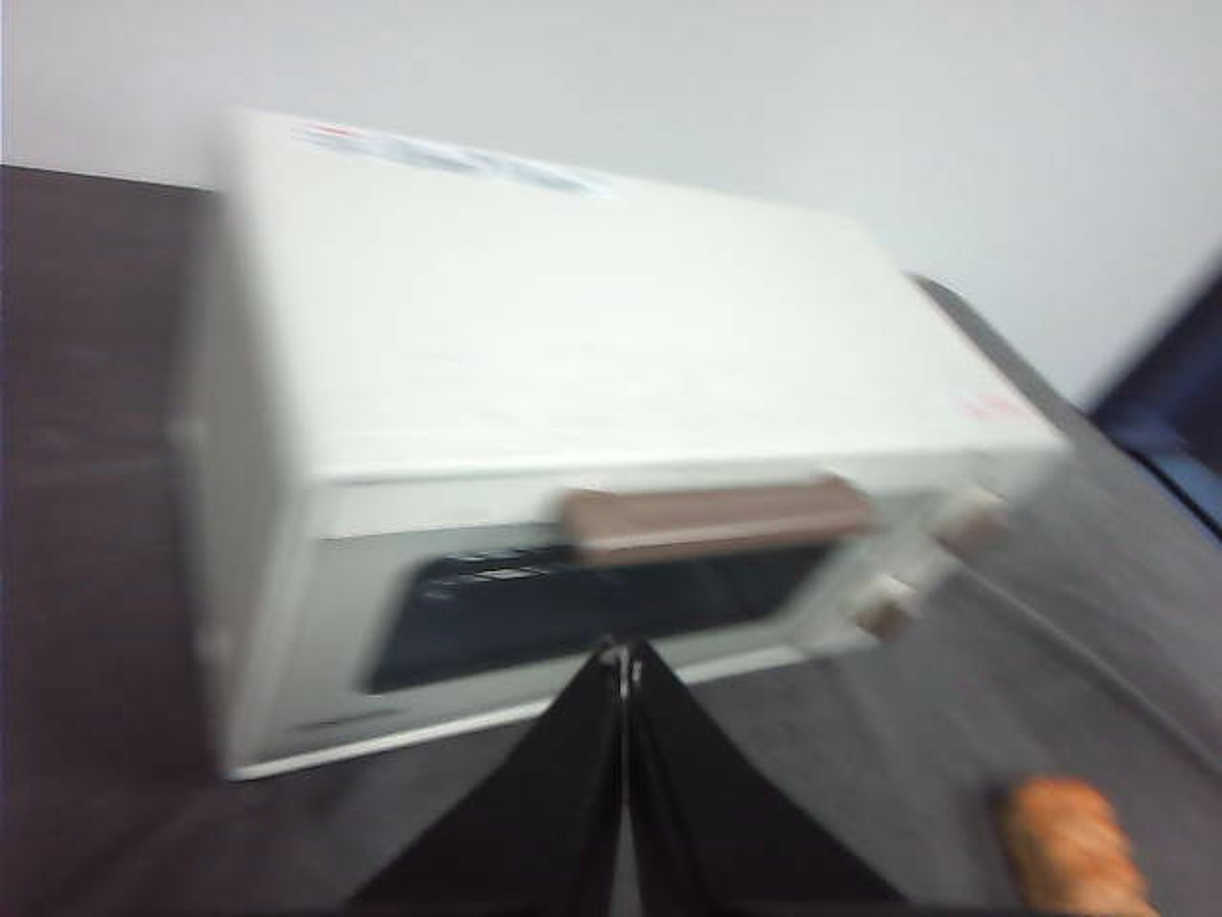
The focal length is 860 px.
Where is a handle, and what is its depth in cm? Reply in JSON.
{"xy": [718, 520], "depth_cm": 30.0}
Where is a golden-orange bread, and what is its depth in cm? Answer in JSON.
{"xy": [1074, 845], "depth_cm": 47.2}
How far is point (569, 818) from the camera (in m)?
0.077
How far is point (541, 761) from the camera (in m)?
0.087
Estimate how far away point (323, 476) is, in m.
0.242
